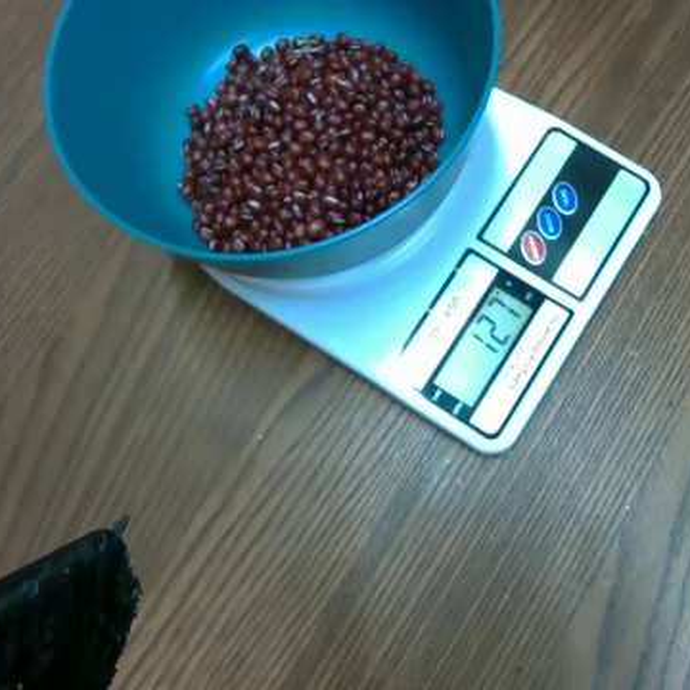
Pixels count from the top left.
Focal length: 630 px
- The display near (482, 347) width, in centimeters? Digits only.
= 2.1
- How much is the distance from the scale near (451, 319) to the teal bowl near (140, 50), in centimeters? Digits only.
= 17.5
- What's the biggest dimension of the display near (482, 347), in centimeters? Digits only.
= 5.1
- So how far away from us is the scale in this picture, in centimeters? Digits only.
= 27.7
